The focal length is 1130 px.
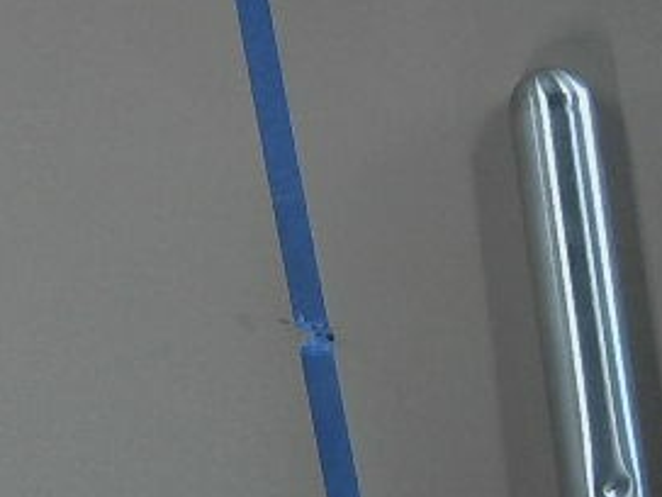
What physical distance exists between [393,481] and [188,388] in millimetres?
68

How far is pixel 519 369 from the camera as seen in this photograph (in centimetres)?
34.9

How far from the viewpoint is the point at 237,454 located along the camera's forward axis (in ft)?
1.148

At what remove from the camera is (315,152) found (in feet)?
1.120

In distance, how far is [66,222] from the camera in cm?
34.2

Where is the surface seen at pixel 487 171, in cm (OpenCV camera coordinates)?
(4.7, -2.3, 34.2)

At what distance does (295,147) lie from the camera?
34.1 centimetres

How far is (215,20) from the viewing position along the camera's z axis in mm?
337

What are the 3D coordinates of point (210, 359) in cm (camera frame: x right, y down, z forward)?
(-3.7, 3.3, 34.7)

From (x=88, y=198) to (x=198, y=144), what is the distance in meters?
0.037

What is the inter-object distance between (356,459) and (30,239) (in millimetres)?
119

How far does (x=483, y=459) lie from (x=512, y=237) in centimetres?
6.7

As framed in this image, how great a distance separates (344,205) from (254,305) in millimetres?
41

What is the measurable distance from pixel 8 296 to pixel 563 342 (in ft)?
0.545

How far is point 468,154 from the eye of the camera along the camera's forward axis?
1.122 ft

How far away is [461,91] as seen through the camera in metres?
0.340

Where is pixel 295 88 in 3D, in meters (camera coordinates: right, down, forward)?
(-0.011, -0.048, 0.339)

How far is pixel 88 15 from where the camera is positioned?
0.336 meters
